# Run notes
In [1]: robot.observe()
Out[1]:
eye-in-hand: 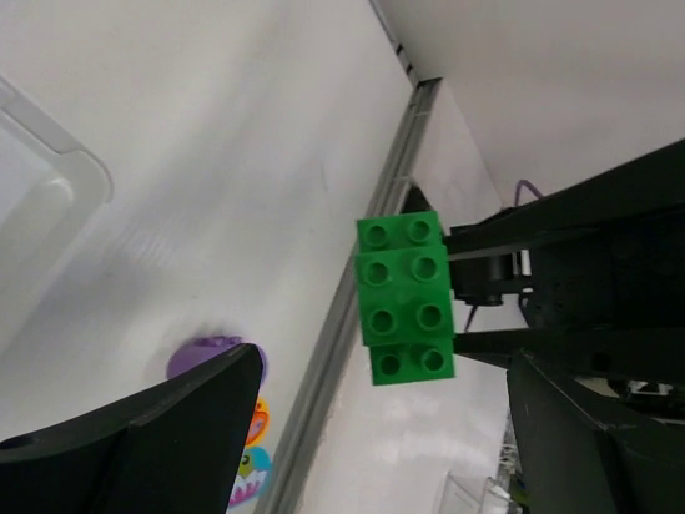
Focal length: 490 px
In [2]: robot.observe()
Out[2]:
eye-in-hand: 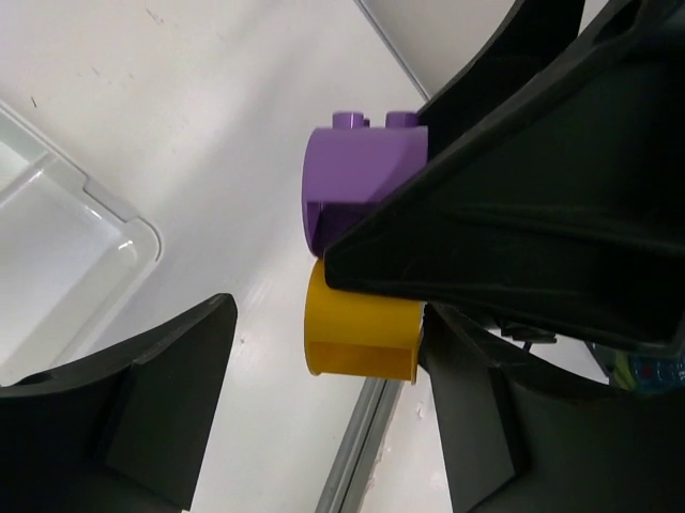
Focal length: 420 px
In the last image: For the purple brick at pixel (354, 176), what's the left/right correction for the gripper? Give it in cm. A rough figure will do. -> right by 1 centimeter
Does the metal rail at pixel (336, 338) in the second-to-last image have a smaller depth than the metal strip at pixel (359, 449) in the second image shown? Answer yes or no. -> no
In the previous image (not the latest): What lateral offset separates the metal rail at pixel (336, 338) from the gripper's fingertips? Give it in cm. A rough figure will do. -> left by 6 centimeters
